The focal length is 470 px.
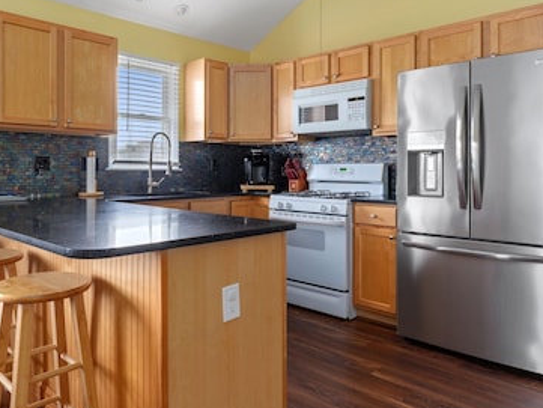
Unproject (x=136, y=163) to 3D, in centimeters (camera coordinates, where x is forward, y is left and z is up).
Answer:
(432, 126, 38)

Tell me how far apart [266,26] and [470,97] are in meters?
2.76

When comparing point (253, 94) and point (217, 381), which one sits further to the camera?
point (253, 94)

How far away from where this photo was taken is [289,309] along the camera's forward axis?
4.05 meters

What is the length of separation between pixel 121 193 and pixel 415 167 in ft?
8.17

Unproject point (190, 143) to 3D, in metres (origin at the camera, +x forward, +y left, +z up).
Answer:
(4.78, 0.84, 0.61)

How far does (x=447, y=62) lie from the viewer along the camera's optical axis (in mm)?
3523

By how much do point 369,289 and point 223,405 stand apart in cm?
213

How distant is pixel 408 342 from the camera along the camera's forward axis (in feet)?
10.8

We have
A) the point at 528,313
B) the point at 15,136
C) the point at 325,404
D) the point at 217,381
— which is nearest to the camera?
the point at 217,381

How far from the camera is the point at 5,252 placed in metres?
2.19

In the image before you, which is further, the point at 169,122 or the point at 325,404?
the point at 169,122

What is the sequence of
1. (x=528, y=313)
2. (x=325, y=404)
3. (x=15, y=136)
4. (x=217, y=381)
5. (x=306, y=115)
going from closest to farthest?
1. (x=217, y=381)
2. (x=325, y=404)
3. (x=528, y=313)
4. (x=15, y=136)
5. (x=306, y=115)

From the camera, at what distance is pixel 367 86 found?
12.8 feet

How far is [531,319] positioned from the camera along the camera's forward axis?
2756 millimetres

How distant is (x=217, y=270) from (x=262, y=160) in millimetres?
3285

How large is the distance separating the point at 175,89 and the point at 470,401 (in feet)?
11.9

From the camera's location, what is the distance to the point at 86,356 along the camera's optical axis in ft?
5.31

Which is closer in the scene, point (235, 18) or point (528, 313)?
point (528, 313)

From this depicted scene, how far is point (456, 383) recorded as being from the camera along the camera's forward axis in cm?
264

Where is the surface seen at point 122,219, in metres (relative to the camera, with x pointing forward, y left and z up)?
(2.08, 0.67, -0.07)

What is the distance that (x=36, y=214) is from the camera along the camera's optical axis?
2.30 m

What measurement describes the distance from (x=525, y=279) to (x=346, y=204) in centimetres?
133
